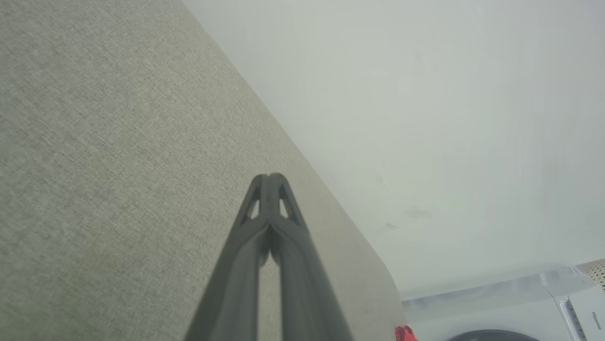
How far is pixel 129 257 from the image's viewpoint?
161 millimetres

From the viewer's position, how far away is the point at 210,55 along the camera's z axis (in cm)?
34.1

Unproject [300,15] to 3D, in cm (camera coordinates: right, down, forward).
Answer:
(-0.3, -31.1, 54.3)

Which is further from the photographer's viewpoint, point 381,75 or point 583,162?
point 583,162

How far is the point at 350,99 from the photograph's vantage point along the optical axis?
2.160 feet

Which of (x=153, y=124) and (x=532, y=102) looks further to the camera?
(x=532, y=102)

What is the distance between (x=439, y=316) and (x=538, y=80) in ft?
2.834

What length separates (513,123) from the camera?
68.5 cm

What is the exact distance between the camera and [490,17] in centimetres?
54.0

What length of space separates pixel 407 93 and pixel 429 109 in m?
0.072

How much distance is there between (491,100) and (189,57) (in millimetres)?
659

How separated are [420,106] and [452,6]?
8.26 inches

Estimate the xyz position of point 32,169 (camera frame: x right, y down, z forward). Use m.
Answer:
(-0.141, 0.000, 0.130)

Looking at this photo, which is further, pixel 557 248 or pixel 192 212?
pixel 557 248

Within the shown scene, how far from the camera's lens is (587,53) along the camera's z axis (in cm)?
57.7

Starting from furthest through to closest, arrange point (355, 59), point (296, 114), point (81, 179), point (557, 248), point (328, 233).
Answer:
1. point (557, 248)
2. point (296, 114)
3. point (355, 59)
4. point (328, 233)
5. point (81, 179)

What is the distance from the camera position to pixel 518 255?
0.971 m

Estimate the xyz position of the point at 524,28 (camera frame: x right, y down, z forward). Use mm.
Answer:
(438, -280, 551)

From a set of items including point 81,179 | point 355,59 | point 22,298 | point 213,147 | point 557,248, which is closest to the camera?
point 22,298

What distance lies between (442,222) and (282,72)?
0.686 meters

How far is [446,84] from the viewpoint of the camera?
627 mm

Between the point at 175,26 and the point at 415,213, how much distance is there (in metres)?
0.831

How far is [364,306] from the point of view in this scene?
1.386ft
